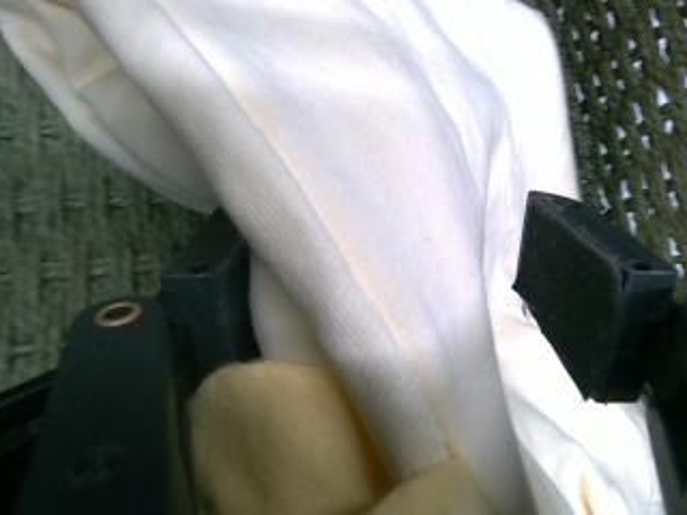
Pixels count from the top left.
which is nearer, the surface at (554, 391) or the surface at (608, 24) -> The nearer one is the surface at (554, 391).
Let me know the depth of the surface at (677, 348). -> I'd estimate 0.070 meters.
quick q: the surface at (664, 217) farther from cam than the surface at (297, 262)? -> yes
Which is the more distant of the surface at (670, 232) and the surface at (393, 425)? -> The surface at (670, 232) is more distant.
